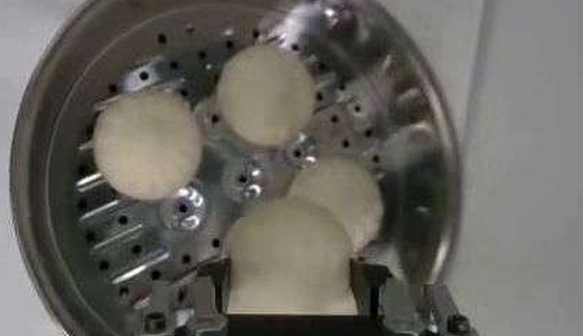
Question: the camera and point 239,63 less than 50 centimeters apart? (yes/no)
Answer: Yes

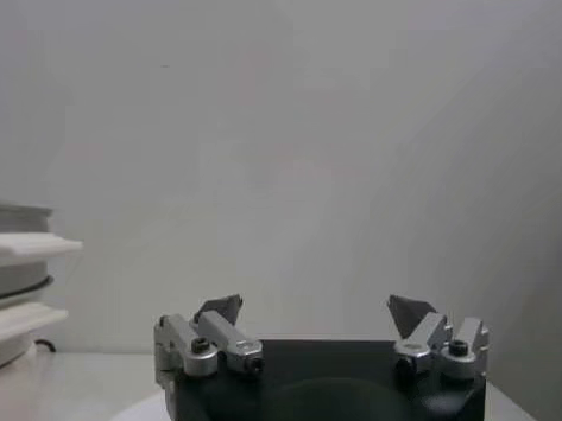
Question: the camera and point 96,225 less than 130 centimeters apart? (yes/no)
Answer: Yes

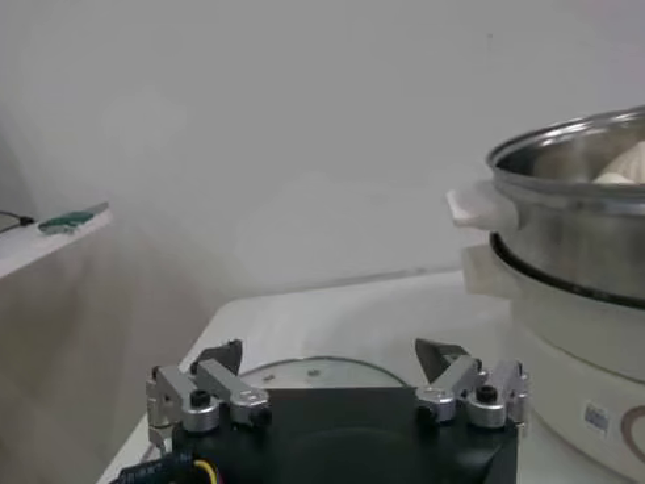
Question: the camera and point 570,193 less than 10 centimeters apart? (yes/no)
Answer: No

